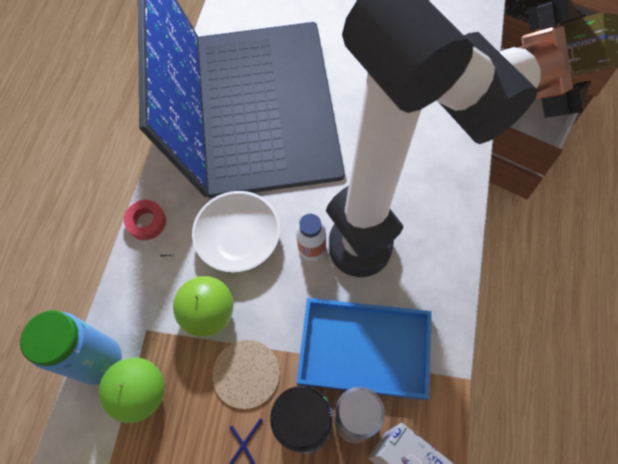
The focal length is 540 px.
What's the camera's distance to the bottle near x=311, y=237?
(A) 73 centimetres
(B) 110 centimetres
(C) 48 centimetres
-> A
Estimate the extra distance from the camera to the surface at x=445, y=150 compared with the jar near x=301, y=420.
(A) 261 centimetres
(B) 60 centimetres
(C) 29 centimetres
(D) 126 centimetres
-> C
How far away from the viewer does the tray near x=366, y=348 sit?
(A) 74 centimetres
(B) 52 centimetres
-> A
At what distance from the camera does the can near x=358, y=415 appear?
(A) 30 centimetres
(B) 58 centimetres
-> B
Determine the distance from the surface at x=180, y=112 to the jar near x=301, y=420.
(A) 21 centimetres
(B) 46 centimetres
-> B
